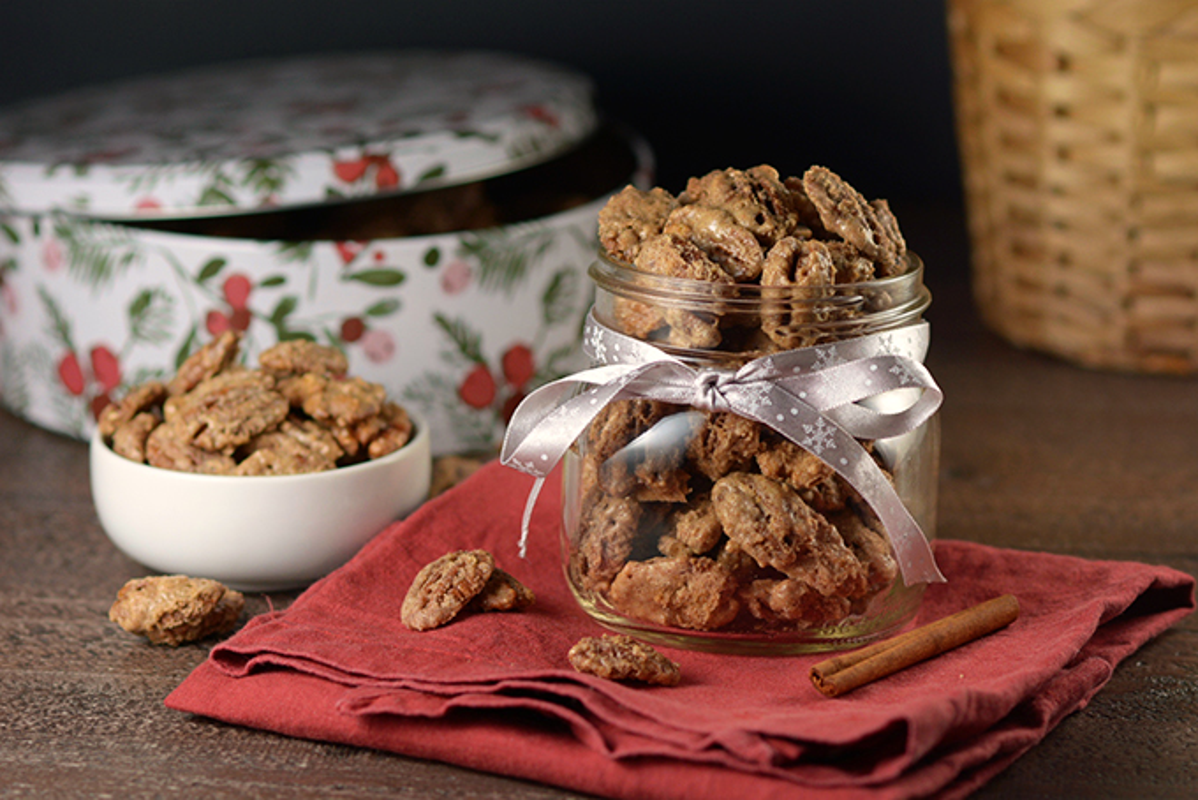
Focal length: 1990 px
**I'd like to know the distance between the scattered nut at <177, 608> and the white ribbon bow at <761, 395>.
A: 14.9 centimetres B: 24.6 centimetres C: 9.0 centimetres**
A

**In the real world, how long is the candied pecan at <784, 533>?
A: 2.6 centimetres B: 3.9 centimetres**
B

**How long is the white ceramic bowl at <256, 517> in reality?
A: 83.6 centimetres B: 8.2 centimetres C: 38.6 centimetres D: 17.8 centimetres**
B

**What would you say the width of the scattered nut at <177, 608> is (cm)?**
1.7 centimetres

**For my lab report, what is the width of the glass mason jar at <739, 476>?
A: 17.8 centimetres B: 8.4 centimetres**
B

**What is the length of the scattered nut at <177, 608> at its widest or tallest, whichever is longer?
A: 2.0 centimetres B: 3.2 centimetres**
B

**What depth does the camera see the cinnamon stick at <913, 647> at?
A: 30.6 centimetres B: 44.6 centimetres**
B

